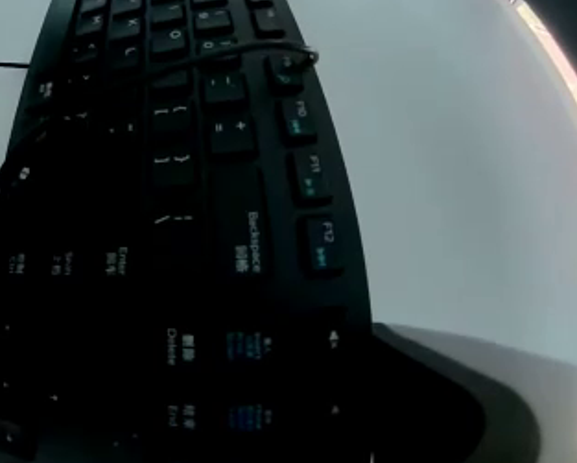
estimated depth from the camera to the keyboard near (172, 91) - 10.0 cm
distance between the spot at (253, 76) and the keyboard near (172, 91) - 3.6 cm
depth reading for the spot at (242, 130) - 10.5 cm
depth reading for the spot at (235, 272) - 9.8 cm
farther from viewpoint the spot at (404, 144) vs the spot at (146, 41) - The spot at (404, 144)
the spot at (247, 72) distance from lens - 11.1 cm
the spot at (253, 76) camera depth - 11.1 cm
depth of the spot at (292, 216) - 10.7 cm
